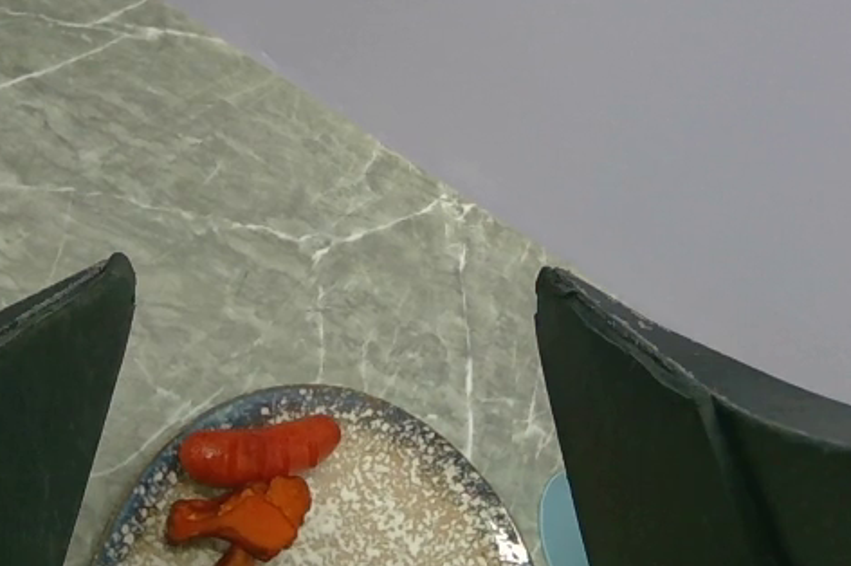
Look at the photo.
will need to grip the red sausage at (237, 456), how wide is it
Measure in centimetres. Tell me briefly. The real width of the red sausage at (237, 456) is roughly 2.6 centimetres.
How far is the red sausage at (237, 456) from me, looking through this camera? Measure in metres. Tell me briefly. Relative to the camera, the red sausage at (237, 456) sits at a depth of 0.350 metres.
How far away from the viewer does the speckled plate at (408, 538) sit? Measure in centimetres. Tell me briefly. The speckled plate at (408, 538) sits 40.9 centimetres from the camera.
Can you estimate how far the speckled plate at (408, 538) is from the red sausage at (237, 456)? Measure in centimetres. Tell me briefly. The red sausage at (237, 456) and the speckled plate at (408, 538) are 12.7 centimetres apart.
